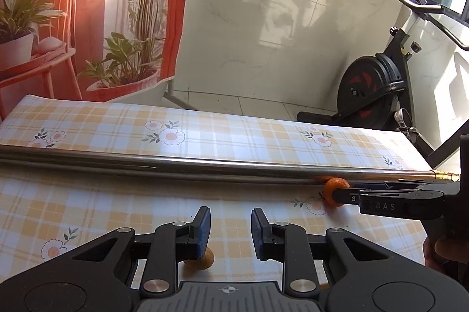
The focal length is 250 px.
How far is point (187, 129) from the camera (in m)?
0.389
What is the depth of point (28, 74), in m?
0.545
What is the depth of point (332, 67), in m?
1.411
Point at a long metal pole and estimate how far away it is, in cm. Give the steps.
Position in the image: (164, 167)
Edges: (211, 180), (213, 159)
Size in the image = sqrt((213 - 211)^2 + (180 - 159)^2) = 21 px
Actual size ≈ 2.6 cm
Depth = focal length * actual size / size in the image = 250 * 2.6 / 21 = 31.0 cm
